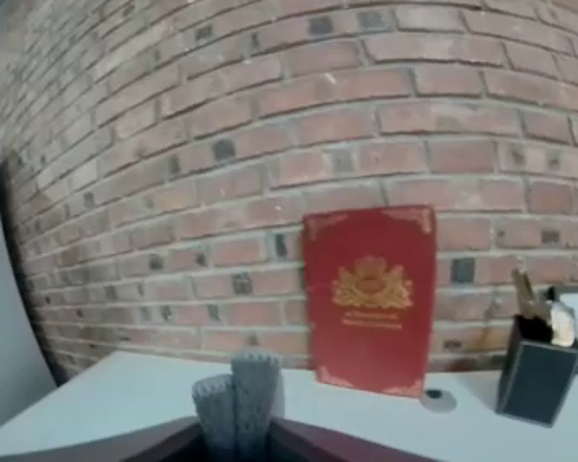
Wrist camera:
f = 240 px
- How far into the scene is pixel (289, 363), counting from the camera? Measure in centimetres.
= 42.2
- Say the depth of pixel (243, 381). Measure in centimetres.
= 7.8
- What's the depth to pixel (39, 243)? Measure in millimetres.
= 537
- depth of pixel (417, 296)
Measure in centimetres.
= 30.2
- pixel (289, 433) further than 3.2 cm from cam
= yes
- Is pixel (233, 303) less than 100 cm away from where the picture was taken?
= yes
